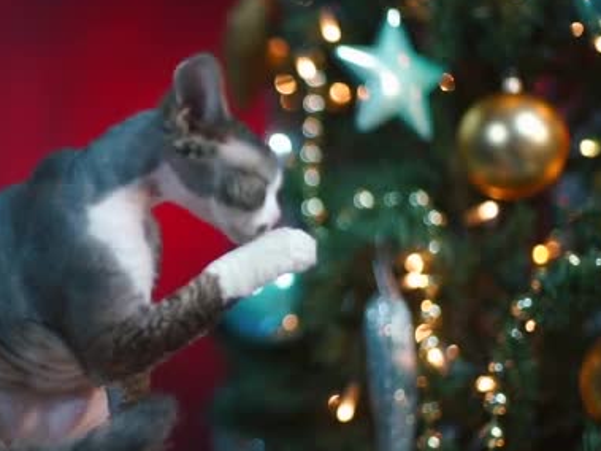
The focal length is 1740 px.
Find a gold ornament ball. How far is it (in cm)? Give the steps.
Pixel: (512, 145)
Opposite edges: (459, 137), (566, 153)
Size in pixels = sqrt((566 - 459)^2 + (153 - 137)^2) = 108 px
Physical size: about 7.7 cm
Distance from the camera = focal length * physical size / size in pixels = 1740 * 7.7 / 108 = 124.1 cm
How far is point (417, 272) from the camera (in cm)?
130.2
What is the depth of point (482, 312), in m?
1.35
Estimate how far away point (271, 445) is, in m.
1.47
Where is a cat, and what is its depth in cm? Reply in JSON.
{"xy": [88, 297], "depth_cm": 95.8}
